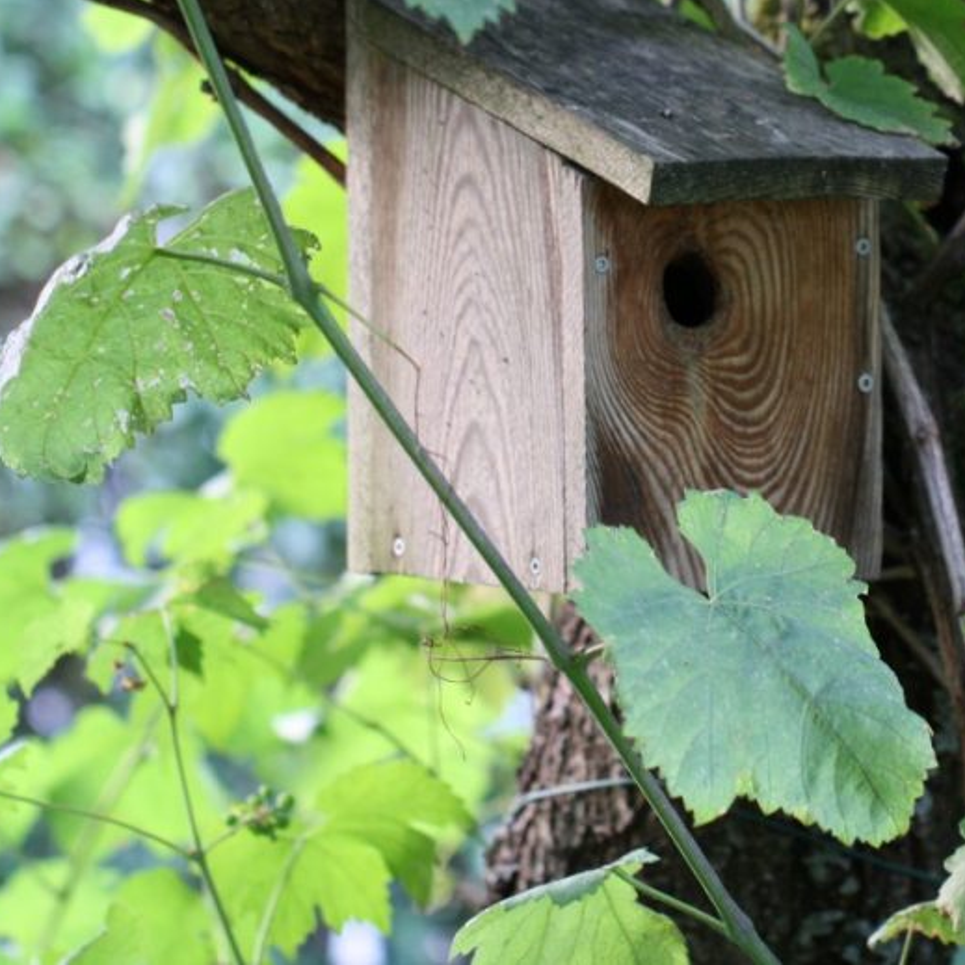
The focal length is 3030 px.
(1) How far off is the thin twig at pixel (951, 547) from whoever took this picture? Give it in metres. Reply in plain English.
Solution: 1.27 meters or so.
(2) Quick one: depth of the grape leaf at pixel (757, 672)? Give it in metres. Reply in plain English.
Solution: Roughly 1.00 meters from the viewpoint.
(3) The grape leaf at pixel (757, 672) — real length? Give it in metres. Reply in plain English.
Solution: Estimated 0.13 meters.
